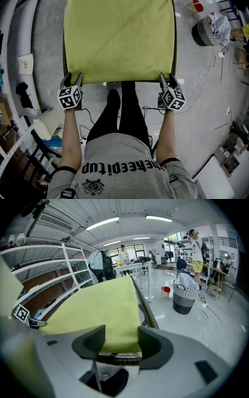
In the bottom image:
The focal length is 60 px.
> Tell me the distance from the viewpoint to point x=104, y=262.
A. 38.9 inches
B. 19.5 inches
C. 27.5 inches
A. 38.9 inches
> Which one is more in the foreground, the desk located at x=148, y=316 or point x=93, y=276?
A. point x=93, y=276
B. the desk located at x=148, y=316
B. the desk located at x=148, y=316
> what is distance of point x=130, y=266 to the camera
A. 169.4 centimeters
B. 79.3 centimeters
B. 79.3 centimeters
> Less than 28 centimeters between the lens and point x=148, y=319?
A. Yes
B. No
A. Yes
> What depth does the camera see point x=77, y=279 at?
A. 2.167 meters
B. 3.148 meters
A. 2.167 meters
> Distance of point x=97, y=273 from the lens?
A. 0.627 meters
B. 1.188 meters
B. 1.188 meters
